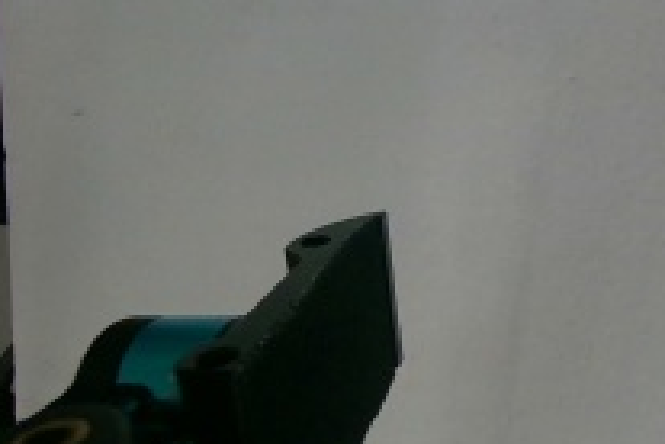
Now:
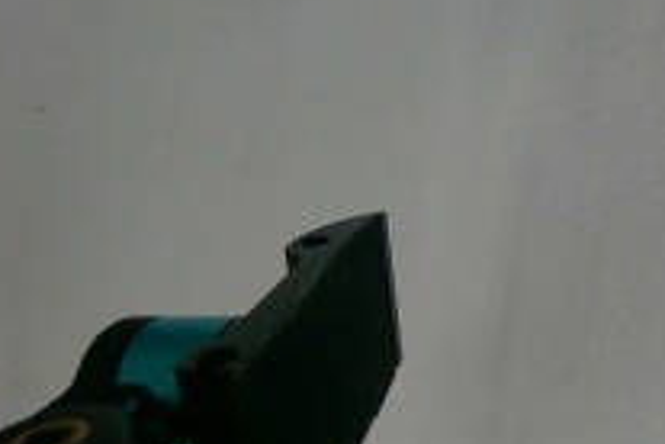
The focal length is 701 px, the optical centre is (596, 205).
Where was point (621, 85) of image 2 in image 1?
[604, 90]
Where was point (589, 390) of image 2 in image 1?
[578, 375]
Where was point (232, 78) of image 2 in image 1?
[250, 86]
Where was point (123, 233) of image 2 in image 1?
[149, 227]
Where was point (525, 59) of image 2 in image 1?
[516, 67]
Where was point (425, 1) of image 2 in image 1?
[425, 15]
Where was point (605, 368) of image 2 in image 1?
[593, 354]
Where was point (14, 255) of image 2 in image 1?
[50, 248]
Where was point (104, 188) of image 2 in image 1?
[132, 186]
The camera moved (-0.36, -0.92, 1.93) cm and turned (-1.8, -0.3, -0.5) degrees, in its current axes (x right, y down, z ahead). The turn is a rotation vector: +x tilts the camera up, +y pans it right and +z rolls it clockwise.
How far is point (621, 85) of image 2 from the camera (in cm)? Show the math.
In image 1: (604, 90)
Lens distortion: small
With the camera's turn undone = (604, 90) rotated by (1.8, 0.3, 0.5) degrees = (609, 67)
Shift in y = 67 - 85 = -18 px
Pixels from centre = 67 - 205 = -138 px
Depth = (focal length * move down - pixels from centre * move ahead) / shift = (701 * (-0.92) - (-138) * 1.93) / (-18) = (-644.92 - (-266.34)) / (-18) = -378.58 / (-18) = 21.0 cm
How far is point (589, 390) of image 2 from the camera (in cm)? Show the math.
In image 1: (578, 375)
Lens distortion: small
With the camera's turn undone = (578, 375) rotated by (1.8, 0.3, 0.5) degrees = (580, 352)
Shift in y = 352 - 390 = -38 px
Pixels from centre = 352 - 205 = 147 px
Depth = (focal length * move down - pixels from centre * move ahead) / shift = (701 * (-0.92) - 147 * 1.93) / (-38) = (-644.92 - 283.71) / (-38) = -928.63 / (-38) = 24.4 cm
